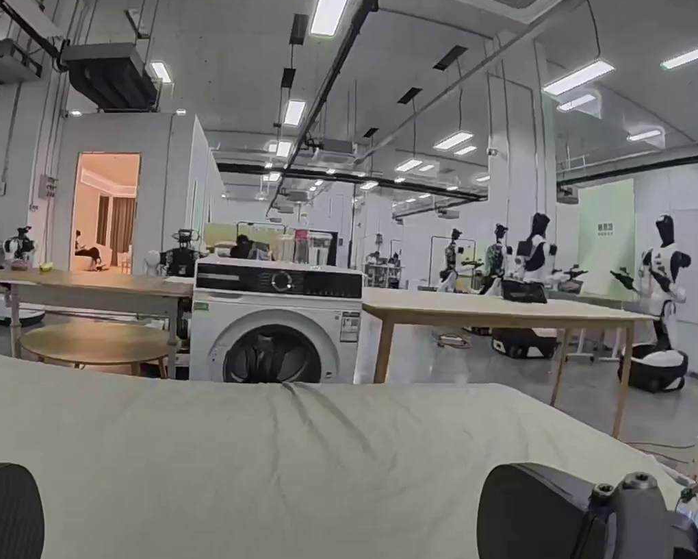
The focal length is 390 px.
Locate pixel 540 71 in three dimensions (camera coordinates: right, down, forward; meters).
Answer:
(3.841, -3.821, 6.312)

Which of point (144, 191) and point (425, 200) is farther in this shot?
point (425, 200)

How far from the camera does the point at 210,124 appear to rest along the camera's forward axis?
7786 millimetres

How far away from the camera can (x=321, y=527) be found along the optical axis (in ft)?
1.308

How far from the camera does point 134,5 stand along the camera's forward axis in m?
4.955

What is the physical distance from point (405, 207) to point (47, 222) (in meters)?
6.914

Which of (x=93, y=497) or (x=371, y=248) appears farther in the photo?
(x=371, y=248)

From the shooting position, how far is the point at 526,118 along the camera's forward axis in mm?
6307

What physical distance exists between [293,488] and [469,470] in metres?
0.285

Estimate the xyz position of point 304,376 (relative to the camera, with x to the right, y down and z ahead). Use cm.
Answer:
(-15.4, 35.0, 137.5)

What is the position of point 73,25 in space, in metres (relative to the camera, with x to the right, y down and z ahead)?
(-4.197, -4.235, 4.293)

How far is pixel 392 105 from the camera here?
8.951m

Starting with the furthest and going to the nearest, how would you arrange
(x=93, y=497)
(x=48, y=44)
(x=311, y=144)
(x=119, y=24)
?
(x=311, y=144) → (x=119, y=24) → (x=48, y=44) → (x=93, y=497)

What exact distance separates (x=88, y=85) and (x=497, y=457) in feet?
19.765

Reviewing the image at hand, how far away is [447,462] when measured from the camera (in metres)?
0.591

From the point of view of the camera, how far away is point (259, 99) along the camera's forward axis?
311.87 inches

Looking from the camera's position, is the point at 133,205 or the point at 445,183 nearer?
the point at 133,205

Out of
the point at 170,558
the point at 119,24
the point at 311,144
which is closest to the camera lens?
the point at 170,558

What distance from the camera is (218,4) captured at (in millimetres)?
5391

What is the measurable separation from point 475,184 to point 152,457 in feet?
29.004

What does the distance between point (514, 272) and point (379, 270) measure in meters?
3.455

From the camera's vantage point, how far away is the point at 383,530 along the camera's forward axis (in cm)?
40.4

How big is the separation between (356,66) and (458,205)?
3.758 metres
